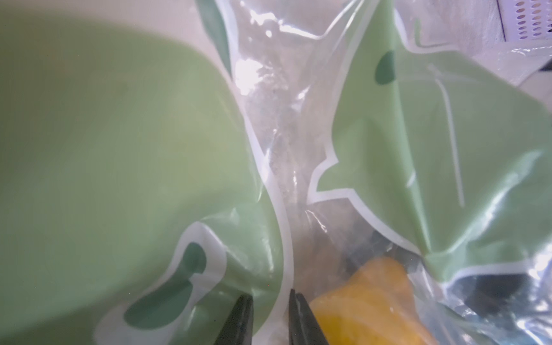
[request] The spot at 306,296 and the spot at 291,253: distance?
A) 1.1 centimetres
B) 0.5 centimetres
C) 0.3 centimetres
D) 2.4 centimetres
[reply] D) 2.4 centimetres
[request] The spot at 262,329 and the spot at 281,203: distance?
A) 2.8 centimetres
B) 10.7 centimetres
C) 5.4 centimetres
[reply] C) 5.4 centimetres
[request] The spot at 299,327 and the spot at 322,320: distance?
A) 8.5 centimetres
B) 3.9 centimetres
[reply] B) 3.9 centimetres
